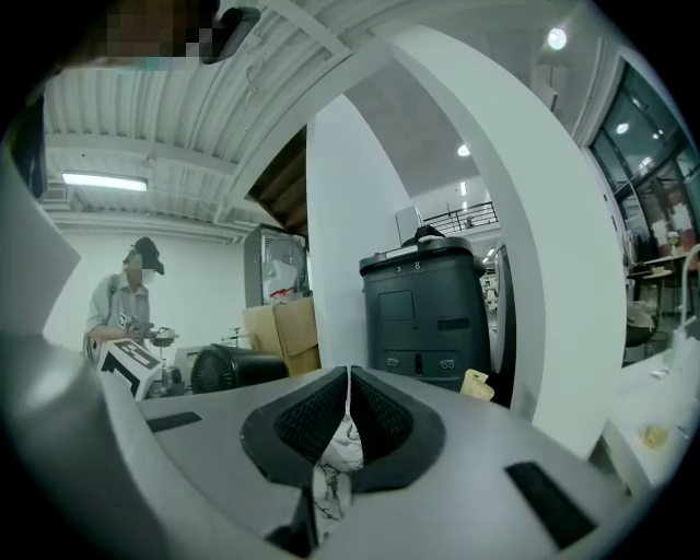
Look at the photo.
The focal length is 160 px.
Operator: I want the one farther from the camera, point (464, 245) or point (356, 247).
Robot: It's point (356, 247).
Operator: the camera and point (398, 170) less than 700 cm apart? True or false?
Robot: true
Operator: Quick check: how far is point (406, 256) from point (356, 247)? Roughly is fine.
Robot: Just about 54 cm.
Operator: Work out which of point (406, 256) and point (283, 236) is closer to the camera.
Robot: It looks like point (406, 256) is nearer.
